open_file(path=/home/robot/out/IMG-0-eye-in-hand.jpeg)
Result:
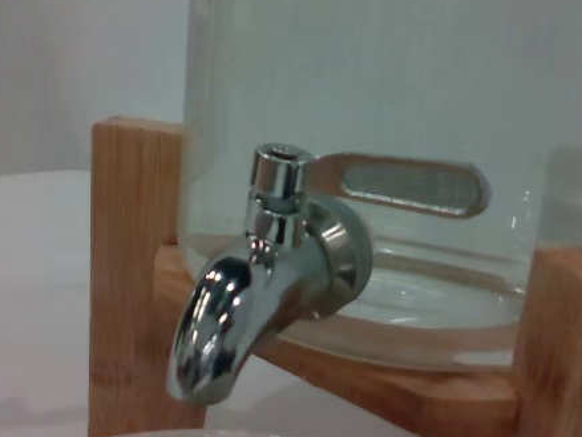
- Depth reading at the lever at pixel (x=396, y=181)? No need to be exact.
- About 164 mm.
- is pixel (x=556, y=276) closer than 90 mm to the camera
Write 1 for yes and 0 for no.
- 0
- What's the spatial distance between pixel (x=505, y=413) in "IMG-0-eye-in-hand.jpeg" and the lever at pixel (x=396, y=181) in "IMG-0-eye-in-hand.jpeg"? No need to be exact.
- About 82 mm.
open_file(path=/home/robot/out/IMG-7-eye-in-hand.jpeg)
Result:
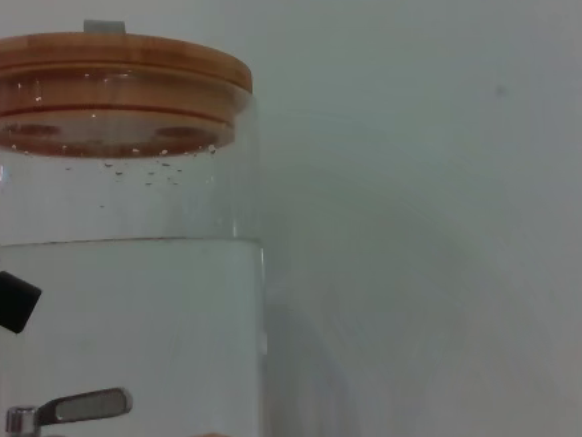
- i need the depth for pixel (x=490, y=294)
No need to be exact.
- About 446 mm.
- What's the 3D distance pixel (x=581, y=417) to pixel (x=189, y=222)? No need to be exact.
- About 226 mm.
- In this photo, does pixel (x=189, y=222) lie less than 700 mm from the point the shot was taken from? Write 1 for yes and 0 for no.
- 1
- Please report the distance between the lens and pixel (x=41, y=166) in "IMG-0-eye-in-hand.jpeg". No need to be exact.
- About 788 mm.
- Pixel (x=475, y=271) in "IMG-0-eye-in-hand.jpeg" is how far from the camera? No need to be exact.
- About 215 mm.
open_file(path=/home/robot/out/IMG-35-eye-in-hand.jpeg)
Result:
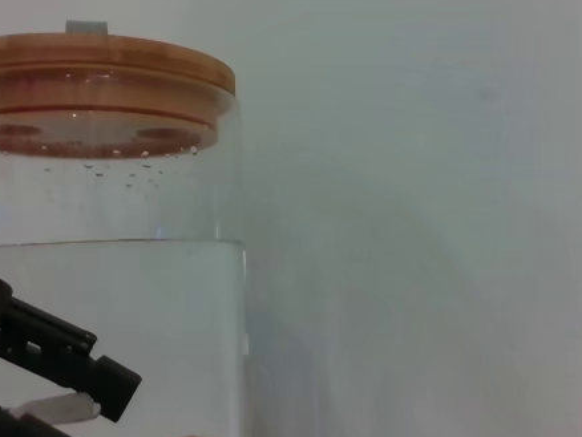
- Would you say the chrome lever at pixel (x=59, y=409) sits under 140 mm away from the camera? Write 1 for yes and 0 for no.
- 0
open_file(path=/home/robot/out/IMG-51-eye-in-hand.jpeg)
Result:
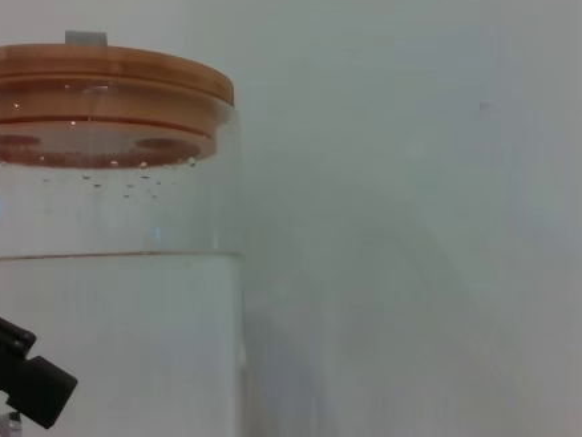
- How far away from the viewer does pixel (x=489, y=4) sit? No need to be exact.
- About 451 mm.
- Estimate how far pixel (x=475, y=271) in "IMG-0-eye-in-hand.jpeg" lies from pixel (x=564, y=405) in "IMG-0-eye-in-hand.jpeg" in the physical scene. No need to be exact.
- About 40 mm.
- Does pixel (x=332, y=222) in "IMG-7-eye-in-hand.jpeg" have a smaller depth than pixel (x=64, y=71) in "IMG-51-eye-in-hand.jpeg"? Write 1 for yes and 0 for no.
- 0
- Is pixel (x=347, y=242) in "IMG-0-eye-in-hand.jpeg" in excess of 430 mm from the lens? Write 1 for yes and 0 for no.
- 0
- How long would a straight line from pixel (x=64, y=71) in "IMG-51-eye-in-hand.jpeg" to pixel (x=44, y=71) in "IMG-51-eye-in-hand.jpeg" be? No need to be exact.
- About 8 mm.
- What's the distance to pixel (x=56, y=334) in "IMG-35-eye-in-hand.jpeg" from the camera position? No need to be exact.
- About 306 mm.
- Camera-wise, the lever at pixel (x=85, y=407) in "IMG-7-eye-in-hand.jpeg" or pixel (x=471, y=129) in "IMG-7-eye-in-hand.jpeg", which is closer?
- The lever at pixel (x=85, y=407) in "IMG-7-eye-in-hand.jpeg".
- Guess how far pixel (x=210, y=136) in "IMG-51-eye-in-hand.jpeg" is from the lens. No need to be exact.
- About 413 mm.
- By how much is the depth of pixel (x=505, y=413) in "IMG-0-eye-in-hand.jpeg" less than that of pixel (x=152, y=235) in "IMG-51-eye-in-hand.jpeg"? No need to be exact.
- 166 mm.
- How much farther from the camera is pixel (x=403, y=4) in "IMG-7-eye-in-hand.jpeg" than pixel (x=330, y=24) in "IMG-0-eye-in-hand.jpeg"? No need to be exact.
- 291 mm.
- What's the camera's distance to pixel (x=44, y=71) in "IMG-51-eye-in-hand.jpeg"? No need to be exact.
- About 360 mm.
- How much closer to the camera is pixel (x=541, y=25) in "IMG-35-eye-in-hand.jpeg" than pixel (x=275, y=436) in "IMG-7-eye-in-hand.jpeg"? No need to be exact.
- 96 mm.
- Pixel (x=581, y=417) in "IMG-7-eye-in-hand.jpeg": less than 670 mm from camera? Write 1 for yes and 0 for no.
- 1
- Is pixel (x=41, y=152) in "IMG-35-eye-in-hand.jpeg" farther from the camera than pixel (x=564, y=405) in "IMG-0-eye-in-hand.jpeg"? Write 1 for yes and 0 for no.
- 1
